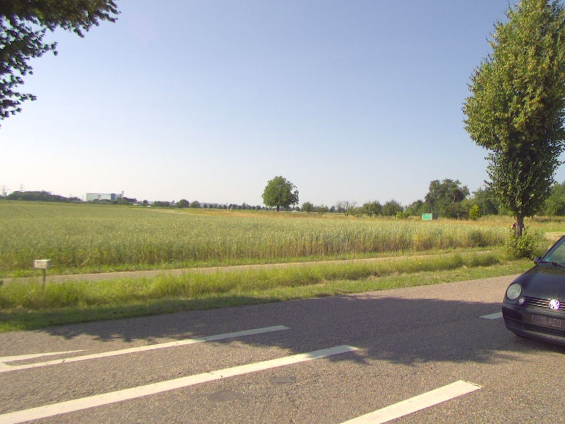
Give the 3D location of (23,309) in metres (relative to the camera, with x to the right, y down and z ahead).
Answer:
(-4.28, 1.57, 8.55)

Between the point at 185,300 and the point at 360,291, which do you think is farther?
the point at 360,291

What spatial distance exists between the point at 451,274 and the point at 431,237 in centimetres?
1084

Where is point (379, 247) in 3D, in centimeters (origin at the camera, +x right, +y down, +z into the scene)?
(444, 157, 2179)

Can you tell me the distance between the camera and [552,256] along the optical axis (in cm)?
641

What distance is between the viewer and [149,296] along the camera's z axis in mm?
10172

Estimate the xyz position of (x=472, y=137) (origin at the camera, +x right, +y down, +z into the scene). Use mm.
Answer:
(8000, -3025, 19844)

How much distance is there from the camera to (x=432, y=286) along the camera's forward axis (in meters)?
11.2

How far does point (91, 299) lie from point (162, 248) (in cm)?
678

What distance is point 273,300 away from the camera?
9131 millimetres

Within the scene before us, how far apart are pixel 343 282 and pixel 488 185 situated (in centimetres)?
1024

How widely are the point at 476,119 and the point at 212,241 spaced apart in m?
11.3

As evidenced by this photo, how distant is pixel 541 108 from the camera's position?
1726 centimetres

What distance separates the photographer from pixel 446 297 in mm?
9462

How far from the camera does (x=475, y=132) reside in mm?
19580

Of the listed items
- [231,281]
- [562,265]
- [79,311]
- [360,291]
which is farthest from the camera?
[231,281]

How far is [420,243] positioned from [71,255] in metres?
15.4

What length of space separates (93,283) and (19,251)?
5.00 meters

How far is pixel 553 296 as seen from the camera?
5.49 metres

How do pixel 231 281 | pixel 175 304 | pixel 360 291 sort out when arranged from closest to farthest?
pixel 175 304 < pixel 360 291 < pixel 231 281

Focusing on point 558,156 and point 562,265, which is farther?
point 558,156

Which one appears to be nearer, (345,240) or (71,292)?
(71,292)

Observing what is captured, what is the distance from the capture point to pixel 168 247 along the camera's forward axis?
16.3 metres
